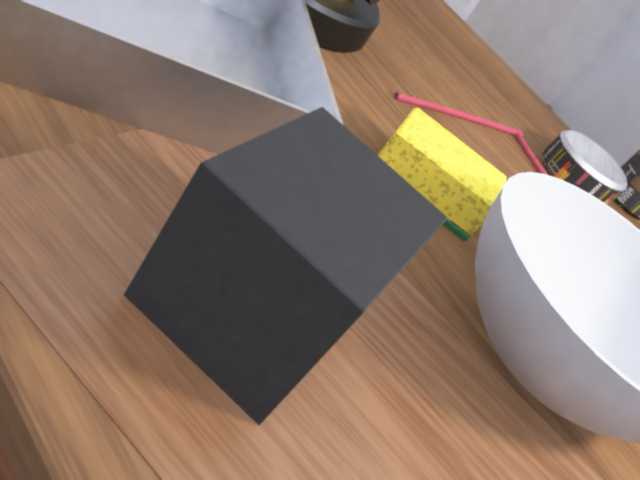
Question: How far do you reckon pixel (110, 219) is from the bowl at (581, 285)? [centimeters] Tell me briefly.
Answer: 34 cm

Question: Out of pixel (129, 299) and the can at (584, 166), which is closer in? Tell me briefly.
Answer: I'd say pixel (129, 299).

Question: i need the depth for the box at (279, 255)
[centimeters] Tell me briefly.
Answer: It's 27 cm away.

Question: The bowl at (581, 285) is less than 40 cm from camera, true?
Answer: no

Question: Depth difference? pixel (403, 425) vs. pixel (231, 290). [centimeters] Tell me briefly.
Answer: Roughly 7 cm farther from the camera.

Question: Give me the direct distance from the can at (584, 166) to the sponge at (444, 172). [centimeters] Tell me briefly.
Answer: About 25 cm, straight-line.

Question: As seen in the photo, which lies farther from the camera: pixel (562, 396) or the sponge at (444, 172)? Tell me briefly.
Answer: Probably the sponge at (444, 172).

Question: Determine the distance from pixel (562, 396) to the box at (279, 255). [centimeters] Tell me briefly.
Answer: They're about 20 cm apart.

